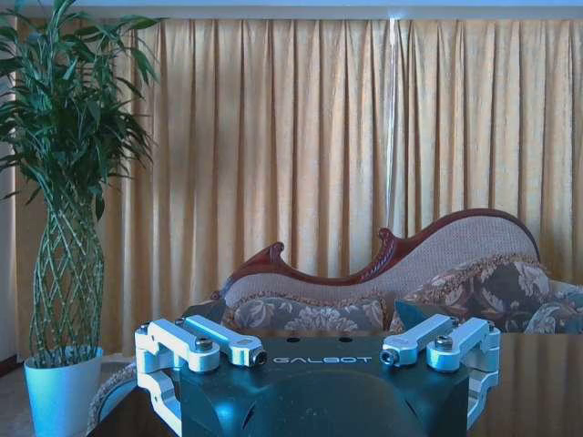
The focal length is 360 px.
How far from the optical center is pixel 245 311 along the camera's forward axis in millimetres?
1581

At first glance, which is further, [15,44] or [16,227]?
[16,227]

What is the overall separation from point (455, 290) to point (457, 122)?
4.346ft

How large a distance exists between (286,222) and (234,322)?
3.109 feet

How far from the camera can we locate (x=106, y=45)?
69.43 inches

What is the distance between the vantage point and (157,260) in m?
2.37

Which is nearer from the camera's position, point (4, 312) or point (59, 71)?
point (59, 71)

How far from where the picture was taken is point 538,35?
2.38m

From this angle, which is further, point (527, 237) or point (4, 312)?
point (4, 312)

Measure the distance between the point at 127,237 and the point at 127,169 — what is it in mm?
447

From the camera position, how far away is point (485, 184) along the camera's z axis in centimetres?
239.3

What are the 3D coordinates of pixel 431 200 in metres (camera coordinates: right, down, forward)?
(0.931, -0.150, 2.412)

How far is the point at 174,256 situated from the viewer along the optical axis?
7.883 ft

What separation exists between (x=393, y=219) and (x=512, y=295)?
0.93 m

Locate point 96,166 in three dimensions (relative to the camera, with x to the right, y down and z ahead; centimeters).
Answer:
(-95.3, -27.5, 172.9)

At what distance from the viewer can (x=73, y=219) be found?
171.5 centimetres

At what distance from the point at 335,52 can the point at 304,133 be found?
57.8 cm

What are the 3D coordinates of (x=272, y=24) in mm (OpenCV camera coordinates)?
(-134, -1321, 2370)

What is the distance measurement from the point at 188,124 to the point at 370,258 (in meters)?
1.50

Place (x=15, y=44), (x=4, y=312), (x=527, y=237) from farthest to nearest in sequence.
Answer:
(x=4, y=312), (x=527, y=237), (x=15, y=44)

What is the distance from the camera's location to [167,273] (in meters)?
2.40

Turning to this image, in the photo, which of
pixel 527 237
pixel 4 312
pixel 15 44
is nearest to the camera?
pixel 15 44

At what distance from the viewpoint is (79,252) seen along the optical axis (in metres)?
1.71
